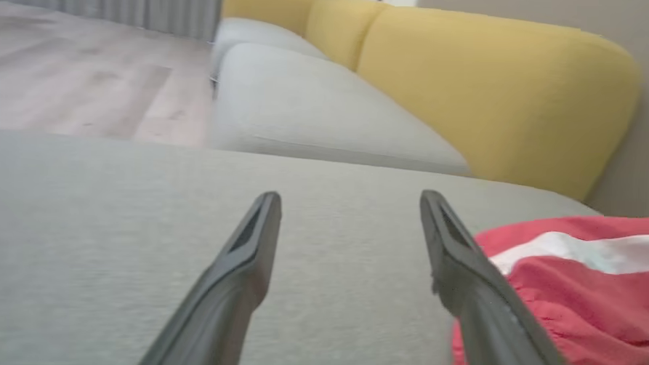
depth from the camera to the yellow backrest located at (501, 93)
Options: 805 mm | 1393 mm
805 mm
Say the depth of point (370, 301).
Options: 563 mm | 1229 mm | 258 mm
258 mm
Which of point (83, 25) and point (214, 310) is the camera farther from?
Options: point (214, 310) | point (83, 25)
point (83, 25)
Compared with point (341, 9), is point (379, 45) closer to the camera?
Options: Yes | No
Yes
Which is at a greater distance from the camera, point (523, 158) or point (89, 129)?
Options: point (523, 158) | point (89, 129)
point (89, 129)
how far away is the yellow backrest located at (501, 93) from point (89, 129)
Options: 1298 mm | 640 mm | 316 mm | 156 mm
1298 mm
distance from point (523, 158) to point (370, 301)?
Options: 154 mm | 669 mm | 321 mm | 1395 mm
669 mm
